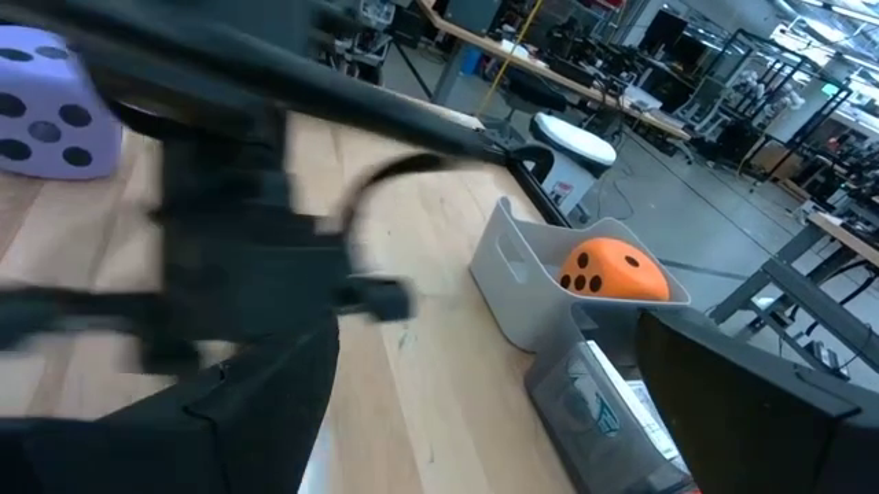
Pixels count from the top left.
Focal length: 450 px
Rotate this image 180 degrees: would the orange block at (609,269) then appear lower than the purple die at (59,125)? no
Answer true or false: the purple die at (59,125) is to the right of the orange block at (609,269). false
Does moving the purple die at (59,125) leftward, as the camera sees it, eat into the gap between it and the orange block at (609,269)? no
